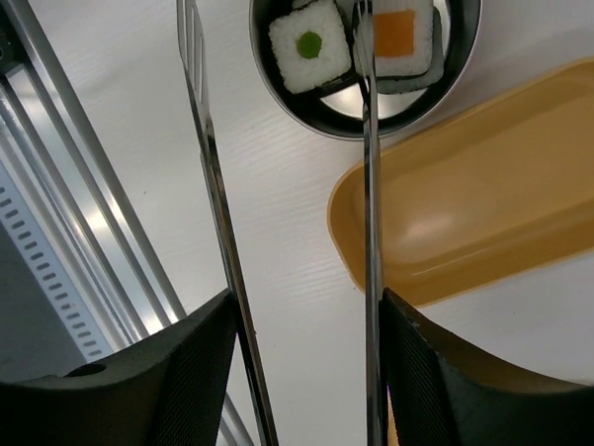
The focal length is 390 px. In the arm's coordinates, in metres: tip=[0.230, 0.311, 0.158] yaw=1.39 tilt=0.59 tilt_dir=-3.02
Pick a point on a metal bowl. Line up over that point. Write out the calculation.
Metal bowl: at (332, 116)
Where the gripper would land: (343, 217)
Offset right in the image ~ -0.007 m
Offset up in the image ~ 0.065 m
Image right, in the arm's axes = (cos(yaw), sin(yaw)) = (cos(1.39), sin(1.39)) = (0.180, 0.984)
Image up, in the arm's axes = (-sin(yaw), cos(yaw)) = (-0.984, 0.180)
Move = offset right * image right + offset up * image up = -0.007 * (0.180, 0.984) + 0.065 * (-0.984, 0.180) = (-0.065, 0.005) m
New position = tip + move = (0.230, 0.311) + (-0.065, 0.005) = (0.165, 0.316) m
Distance to move = sqrt((-0.065)**2 + 0.005**2) = 0.065 m
Lined up before moving (within 0.02 m)? 0.065 >= 0.02, so no
